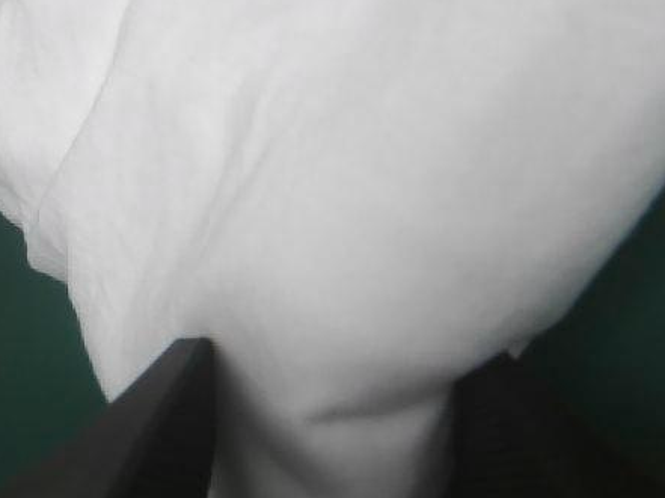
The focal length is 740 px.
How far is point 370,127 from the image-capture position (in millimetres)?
112

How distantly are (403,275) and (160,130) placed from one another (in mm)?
66

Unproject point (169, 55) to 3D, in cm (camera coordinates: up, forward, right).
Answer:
(3.9, 14.7, -3.3)

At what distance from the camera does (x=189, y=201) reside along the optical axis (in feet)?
0.459

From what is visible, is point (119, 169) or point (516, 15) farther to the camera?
point (119, 169)

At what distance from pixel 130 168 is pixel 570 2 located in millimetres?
92

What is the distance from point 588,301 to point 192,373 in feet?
0.199

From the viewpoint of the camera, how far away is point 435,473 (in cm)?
11.7

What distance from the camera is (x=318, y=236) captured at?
11.2cm

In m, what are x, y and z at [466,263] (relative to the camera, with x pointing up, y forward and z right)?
(-0.002, 0.104, 0.019)

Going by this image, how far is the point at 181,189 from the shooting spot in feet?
0.465

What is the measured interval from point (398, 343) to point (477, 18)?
0.048 metres

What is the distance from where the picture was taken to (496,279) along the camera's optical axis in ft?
0.340

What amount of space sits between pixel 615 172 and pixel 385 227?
32 mm

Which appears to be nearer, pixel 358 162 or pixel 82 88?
pixel 358 162

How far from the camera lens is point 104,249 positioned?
15.6 centimetres

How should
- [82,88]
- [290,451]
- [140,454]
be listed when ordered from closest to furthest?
[140,454] < [290,451] < [82,88]

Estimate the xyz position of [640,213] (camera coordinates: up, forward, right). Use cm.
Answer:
(0.5, 10.7, 4.4)

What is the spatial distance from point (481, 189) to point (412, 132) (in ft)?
0.044

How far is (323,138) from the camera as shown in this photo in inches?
4.60

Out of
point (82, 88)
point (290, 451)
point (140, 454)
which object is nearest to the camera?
point (140, 454)

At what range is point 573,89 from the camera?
0.099 metres
